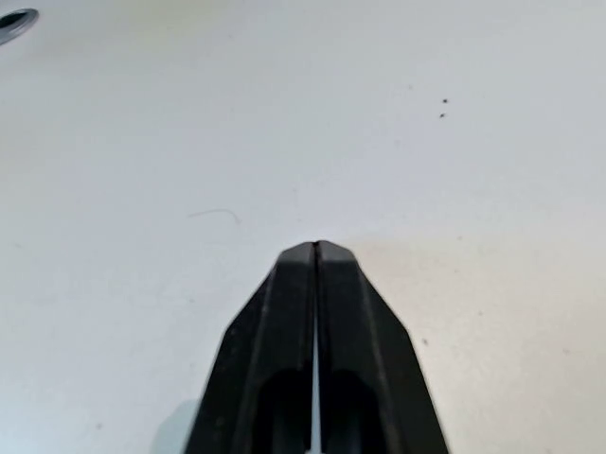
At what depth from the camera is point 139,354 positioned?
3.83 inches

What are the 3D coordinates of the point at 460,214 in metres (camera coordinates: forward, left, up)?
(0.112, -0.060, 0.010)

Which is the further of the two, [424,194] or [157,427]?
[424,194]

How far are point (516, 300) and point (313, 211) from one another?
0.08m

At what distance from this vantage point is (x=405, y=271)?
102 mm

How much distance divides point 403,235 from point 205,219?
0.267 ft

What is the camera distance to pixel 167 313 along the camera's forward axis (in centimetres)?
10.4

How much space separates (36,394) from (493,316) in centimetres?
15.4

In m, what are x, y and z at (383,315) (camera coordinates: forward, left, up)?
(0.073, -0.020, -0.019)

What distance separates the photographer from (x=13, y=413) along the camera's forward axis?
0.09 meters

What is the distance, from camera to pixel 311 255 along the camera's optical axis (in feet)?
0.31

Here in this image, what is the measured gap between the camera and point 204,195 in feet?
0.42

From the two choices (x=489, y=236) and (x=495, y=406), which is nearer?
(x=495, y=406)

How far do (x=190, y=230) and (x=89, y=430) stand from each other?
7.3cm

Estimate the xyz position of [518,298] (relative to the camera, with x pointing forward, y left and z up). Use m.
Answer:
(0.096, -0.070, -0.019)

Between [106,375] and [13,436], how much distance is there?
3.4 cm

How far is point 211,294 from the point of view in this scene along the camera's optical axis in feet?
0.34

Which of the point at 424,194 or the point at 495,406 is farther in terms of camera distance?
the point at 424,194

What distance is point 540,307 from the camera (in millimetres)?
94

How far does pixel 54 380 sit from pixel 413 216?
0.462 ft

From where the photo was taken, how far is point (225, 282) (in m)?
0.11
